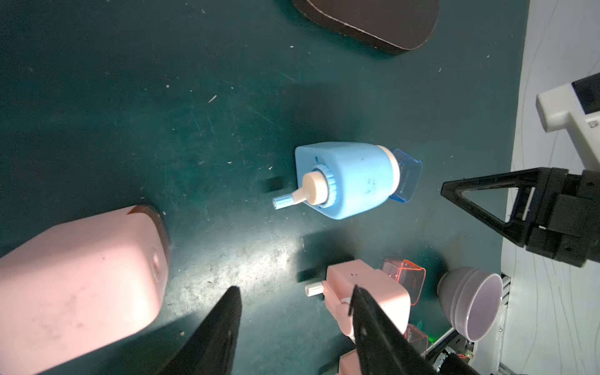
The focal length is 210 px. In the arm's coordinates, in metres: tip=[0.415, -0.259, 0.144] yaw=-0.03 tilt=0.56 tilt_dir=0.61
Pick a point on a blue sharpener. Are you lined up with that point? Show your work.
Blue sharpener: pixel (354, 181)
Going straight down, the gripper lands at: (239, 220)
Offset right in the picture ≈ 0.070 m
Offset up in the picture ≈ 0.042 m
Picture right, in the arm's axes = (cos(yaw), sin(yaw)) = (cos(-0.03), sin(-0.03)) = (1.000, -0.030)
Picture up, in the arm's axes = (-sin(yaw), cos(yaw)) = (0.030, 1.000)
Move = offset right × picture right + offset up × picture up = 0.070 × (1.000, -0.030) + 0.042 × (0.030, 1.000) = (0.071, 0.040) m
New position = tip + move = (0.415, -0.259) + (0.071, 0.040) = (0.486, -0.219) m
Distance to move = √(0.071² + 0.040²) = 0.081 m
Lined up (within 0.02 m)? 0.081 ≥ 0.02, so no
